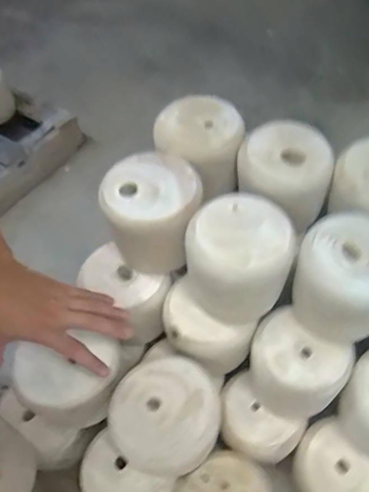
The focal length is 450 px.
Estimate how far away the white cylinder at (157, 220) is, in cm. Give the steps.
Endpoints: (151, 151), (151, 274)
Actual size: about 18.0 cm
Size in the image = 274 - 151 = 123 px
Depth = focal length * actual size / size in the image = 450 * 18.0 / 123 = 65.9 cm
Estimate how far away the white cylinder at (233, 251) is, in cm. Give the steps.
Endpoints: (240, 193), (241, 324)
Actual size: about 17.6 cm
Size in the image = sqrt((241 - 240)^2 + (324 - 193)^2) = 131 px
Depth = focal length * actual size / size in the image = 450 * 17.6 / 131 = 60.5 cm
